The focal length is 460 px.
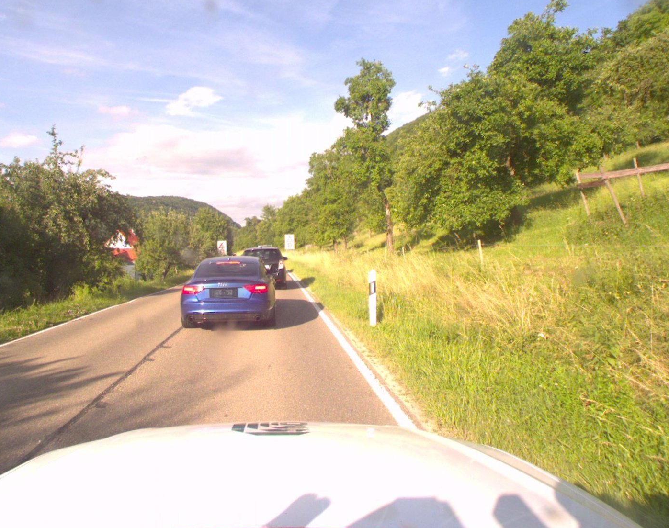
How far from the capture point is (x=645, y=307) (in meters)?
5.89

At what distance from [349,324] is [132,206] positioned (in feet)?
53.3

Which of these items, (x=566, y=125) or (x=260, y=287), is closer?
(x=260, y=287)

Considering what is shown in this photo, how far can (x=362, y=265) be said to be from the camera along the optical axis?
17.9 metres

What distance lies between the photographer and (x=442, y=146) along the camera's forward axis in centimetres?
1912

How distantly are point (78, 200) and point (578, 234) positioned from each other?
1837 cm

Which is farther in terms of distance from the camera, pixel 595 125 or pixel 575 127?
pixel 595 125

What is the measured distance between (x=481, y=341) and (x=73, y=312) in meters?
9.70

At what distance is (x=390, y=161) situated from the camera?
2265 centimetres

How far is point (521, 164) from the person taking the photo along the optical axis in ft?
64.7

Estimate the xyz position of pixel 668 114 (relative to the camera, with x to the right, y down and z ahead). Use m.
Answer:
(17.41, -7.93, 27.58)

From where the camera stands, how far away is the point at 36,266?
57.4 feet

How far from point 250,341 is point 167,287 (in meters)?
15.1

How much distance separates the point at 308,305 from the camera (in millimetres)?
12419

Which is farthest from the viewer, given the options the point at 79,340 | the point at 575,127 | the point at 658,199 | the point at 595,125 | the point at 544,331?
the point at 595,125

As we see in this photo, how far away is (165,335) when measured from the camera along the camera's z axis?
7986 millimetres

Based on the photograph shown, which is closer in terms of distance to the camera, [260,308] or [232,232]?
[260,308]

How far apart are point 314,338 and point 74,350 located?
389 centimetres

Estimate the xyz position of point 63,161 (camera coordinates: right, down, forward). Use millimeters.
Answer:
(-11293, -4199, 17671)

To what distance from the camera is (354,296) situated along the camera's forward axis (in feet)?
38.9

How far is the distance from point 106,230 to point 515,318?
17901 mm

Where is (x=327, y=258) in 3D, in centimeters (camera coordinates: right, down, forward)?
(-55, -31, 2543)

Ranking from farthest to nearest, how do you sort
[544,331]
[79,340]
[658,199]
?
[658,199] → [79,340] → [544,331]
